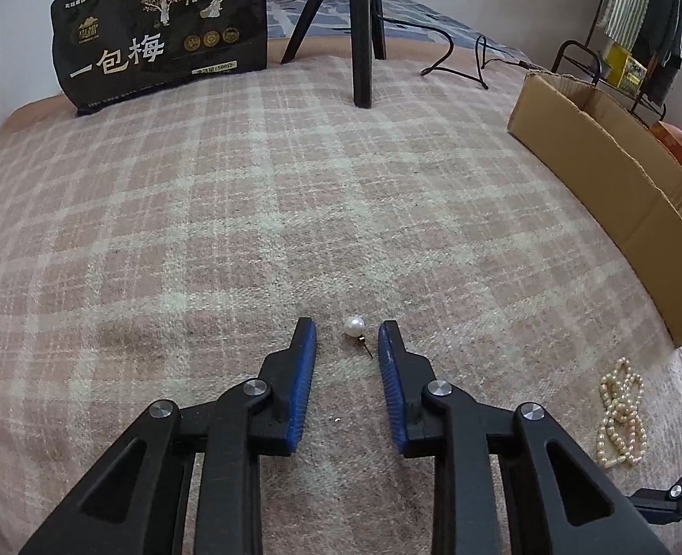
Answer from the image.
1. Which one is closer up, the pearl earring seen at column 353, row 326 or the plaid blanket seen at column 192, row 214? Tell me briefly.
The pearl earring is in front.
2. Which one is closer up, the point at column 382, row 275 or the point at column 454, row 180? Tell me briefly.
The point at column 382, row 275 is in front.
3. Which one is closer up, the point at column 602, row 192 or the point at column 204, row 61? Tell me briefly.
The point at column 602, row 192 is in front.
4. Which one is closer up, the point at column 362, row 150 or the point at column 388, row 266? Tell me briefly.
The point at column 388, row 266 is in front.
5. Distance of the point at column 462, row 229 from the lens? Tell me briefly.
About 0.159 m from the camera.
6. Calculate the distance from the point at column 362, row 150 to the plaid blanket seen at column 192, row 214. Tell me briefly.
Just about 0.113 m.
